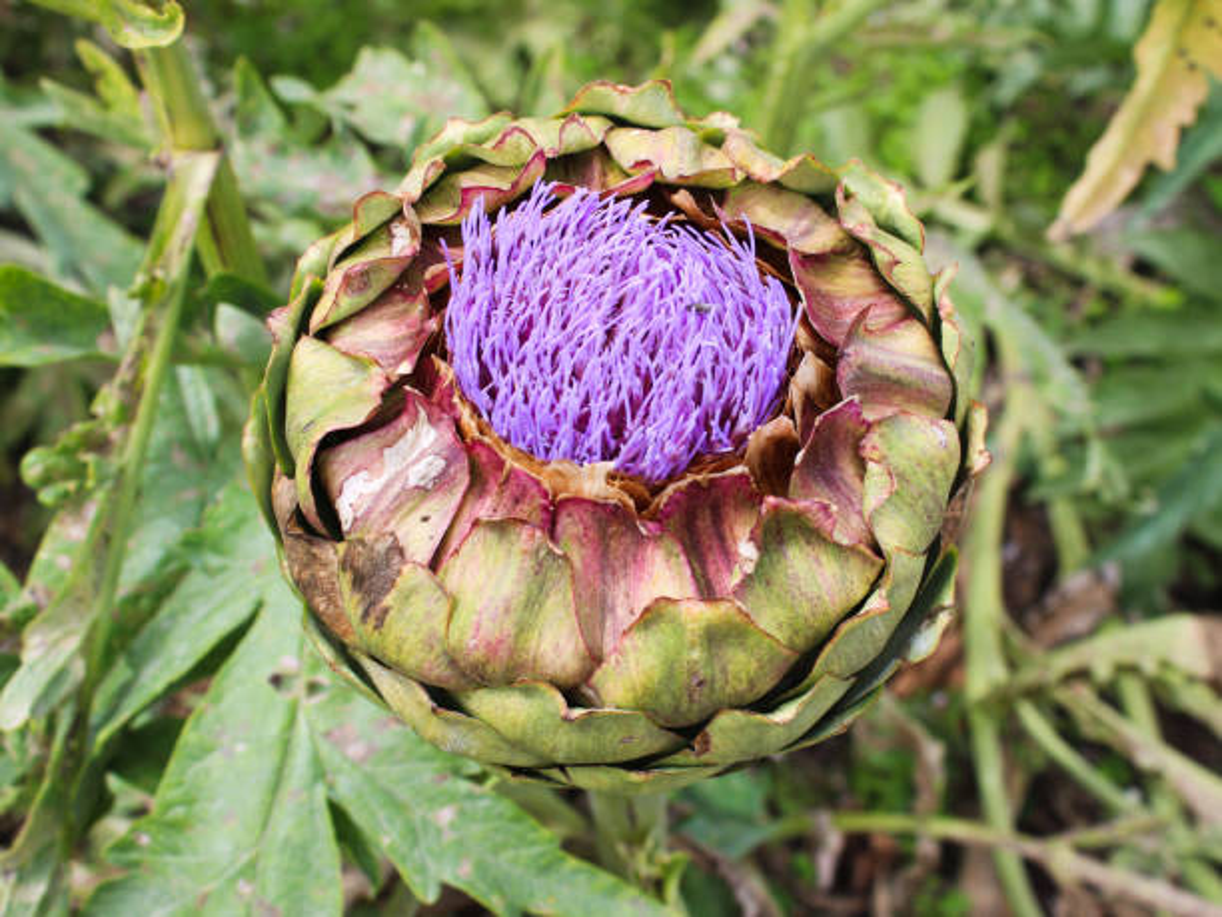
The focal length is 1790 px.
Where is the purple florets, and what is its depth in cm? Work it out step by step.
Position in the image: (613, 332)
Endpoints: (454, 292), (781, 376)
Span in pixels = sqrt((781 - 454)**2 + (376 - 292)**2) = 338 px
True span ~ 4.8 cm
Depth = focal length * true span / span in pixels = 1790 * 4.8 / 338 = 25.4 cm
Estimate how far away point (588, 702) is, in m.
0.23
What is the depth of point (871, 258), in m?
0.25
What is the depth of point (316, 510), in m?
0.24
